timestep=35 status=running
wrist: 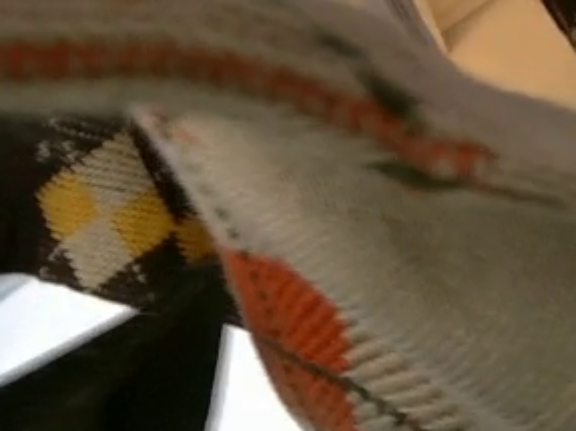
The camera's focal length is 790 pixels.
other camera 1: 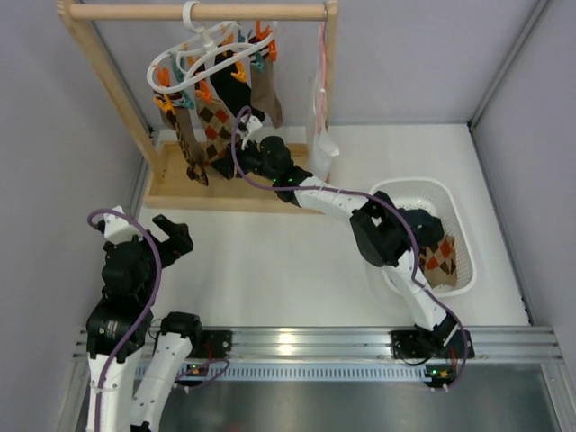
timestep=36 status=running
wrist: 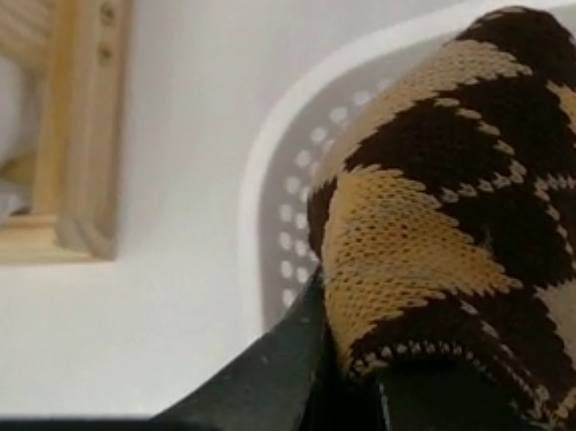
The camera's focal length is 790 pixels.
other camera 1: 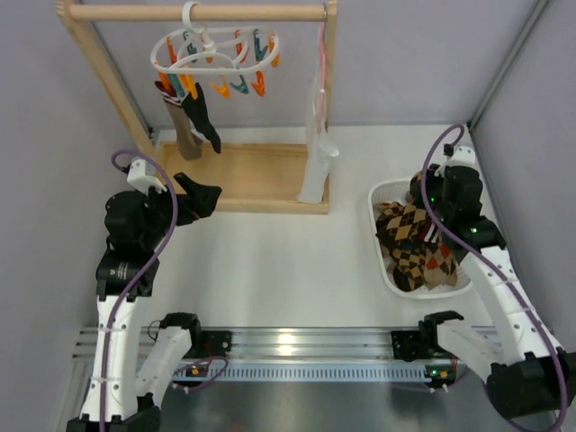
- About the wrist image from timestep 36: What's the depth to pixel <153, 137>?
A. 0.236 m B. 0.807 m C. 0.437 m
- C
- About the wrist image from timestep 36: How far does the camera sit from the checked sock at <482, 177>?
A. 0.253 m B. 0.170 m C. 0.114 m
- C
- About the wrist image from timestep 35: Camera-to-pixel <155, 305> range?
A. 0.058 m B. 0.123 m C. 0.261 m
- B
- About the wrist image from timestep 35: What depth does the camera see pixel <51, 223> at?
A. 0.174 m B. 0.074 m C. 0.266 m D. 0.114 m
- A
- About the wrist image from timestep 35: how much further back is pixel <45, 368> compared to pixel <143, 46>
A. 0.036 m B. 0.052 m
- A
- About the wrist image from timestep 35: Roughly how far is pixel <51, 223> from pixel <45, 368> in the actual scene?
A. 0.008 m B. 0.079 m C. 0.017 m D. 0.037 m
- B
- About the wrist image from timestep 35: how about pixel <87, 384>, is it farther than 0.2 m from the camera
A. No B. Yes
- A
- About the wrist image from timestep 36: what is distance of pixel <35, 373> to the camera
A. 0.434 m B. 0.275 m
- A
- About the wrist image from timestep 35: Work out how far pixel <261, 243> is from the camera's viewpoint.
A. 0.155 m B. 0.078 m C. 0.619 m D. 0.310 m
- B
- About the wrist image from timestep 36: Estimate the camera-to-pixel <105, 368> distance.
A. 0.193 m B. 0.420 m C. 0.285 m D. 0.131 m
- B
